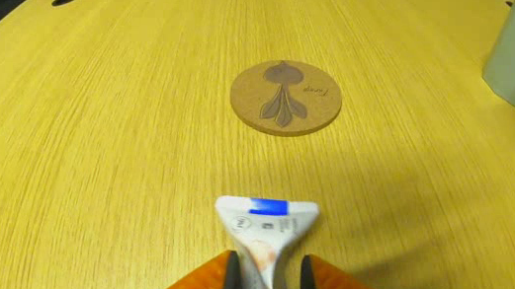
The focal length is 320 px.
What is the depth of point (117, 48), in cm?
28.9
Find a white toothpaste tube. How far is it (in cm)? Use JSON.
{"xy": [267, 223], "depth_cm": 15.2}
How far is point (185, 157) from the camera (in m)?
0.20
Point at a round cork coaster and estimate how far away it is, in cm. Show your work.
Position in the image: (285, 95)
Endpoints: (230, 98), (341, 98)
Size in the image = 341 − 230 = 111 px
Real size ≈ 8.4 cm
Distance from the camera = focal length × real size ÷ size in the image = 320 × 8.4 ÷ 111 = 24.2 cm
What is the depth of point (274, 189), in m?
0.18
